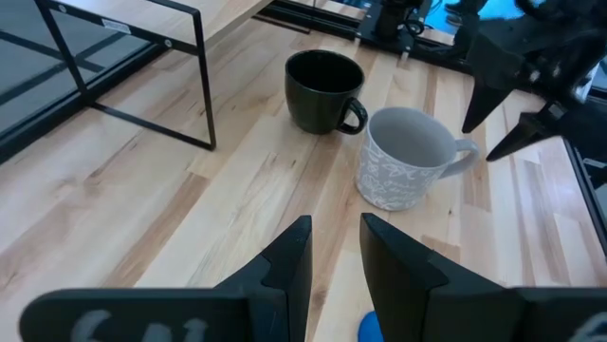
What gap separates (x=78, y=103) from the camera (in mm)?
426

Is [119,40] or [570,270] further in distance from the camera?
[119,40]

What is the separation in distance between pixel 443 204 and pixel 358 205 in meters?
0.118

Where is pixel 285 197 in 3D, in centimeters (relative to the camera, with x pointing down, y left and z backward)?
(2.8, 2.7, -38.2)

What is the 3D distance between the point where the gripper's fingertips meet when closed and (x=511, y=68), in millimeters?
215

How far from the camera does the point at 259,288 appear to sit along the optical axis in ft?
0.190

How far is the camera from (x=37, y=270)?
28.7 centimetres

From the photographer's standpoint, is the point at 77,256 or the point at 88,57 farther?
the point at 88,57

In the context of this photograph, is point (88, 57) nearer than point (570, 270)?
No

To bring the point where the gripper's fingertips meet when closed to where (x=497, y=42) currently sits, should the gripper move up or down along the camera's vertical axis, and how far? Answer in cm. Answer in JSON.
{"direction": "up", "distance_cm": 12.3}

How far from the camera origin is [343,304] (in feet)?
1.004

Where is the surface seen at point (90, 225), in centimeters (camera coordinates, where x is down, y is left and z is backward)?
(5.4, 22.9, -32.3)

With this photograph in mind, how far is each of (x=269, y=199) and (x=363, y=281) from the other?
14.4 cm

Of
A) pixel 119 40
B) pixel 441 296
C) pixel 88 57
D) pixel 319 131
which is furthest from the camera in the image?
pixel 119 40

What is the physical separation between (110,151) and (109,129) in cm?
4.3

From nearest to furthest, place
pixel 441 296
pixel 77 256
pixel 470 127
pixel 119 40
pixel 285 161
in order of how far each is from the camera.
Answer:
1. pixel 441 296
2. pixel 77 256
3. pixel 470 127
4. pixel 285 161
5. pixel 119 40

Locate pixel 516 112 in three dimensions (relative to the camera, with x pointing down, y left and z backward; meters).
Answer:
(-0.119, -0.404, -0.586)

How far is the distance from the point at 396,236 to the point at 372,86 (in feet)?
1.738

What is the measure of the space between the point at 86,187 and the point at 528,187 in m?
0.593

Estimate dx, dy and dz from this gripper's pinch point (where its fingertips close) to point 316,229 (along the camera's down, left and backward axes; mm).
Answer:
(45, -1, -249)

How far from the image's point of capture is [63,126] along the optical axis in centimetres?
40.7

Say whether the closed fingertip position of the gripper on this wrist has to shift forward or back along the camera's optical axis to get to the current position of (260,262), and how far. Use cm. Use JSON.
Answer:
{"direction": "back", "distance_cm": 4.0}

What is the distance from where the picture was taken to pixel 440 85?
61.4cm

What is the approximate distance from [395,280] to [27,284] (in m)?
0.352

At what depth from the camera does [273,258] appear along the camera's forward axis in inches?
2.80

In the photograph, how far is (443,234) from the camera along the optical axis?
0.378 meters

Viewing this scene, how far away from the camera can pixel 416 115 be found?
1.243ft
